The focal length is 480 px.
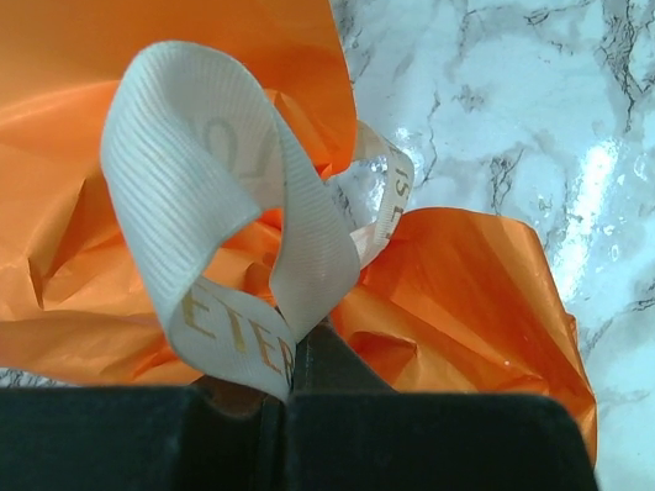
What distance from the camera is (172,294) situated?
7.1 cm

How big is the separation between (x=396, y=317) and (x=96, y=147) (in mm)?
123

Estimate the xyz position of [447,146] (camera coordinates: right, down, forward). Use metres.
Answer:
(0.064, -0.053, 0.260)

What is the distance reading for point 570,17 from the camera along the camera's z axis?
0.869 ft

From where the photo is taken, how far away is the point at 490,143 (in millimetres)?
257

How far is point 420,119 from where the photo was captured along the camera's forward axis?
10.44 inches

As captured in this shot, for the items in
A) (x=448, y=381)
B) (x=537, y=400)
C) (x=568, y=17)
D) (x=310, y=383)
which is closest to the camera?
(x=537, y=400)

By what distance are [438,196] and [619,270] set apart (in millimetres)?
95

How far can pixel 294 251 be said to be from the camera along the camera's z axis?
0.320 feet

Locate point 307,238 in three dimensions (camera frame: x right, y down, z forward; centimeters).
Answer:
(-0.4, -0.1, 9.8)

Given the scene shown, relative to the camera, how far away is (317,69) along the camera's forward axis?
7.08 inches

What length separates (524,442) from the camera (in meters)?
0.032

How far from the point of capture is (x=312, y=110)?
19.8 cm

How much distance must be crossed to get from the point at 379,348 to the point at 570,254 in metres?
0.130

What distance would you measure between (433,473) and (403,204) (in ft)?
0.521

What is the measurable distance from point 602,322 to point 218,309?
21.1cm

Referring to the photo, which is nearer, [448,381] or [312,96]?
[448,381]

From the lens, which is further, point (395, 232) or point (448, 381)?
point (395, 232)

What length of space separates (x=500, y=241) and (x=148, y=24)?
14.2cm

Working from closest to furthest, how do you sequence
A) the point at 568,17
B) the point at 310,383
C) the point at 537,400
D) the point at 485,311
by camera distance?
the point at 537,400, the point at 310,383, the point at 485,311, the point at 568,17

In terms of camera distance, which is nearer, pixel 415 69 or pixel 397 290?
pixel 397 290

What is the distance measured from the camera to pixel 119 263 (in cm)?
16.1

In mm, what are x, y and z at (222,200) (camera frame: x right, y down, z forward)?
(-17, -7, 76)
